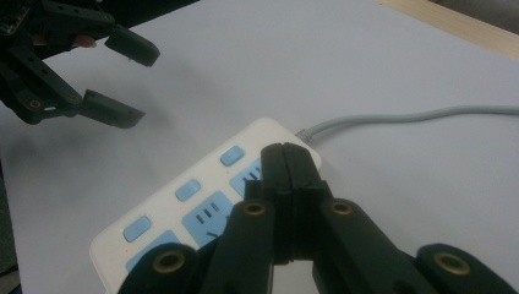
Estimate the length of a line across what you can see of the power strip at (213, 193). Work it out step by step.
Real size ≈ 16.5 cm
Endpoints: (99, 272), (297, 137)
Apparent size = √((297 − 99)² + (272 − 137)²) = 240 px
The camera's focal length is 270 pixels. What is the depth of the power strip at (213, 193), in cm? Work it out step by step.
Distance = focal length × real size / apparent size = 270 × 16.5 / 240 = 18.6 cm
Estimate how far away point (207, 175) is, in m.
0.201
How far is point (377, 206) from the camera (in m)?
0.210
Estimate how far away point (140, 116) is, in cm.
20.9
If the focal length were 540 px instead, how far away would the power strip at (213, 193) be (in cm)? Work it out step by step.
Distance = focal length × real size / apparent size = 540 × 16.5 / 240 = 37.1 cm
